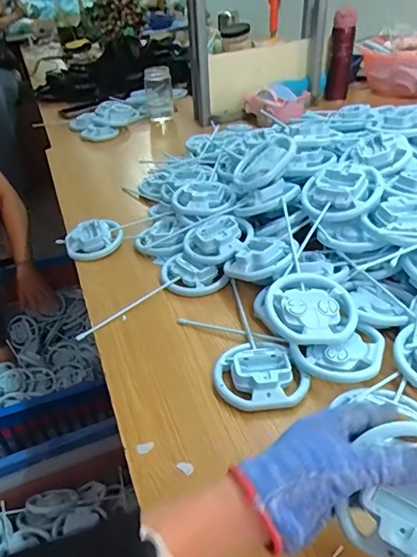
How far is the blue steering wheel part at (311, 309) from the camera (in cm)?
53.4
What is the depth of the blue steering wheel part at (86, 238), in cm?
76.9
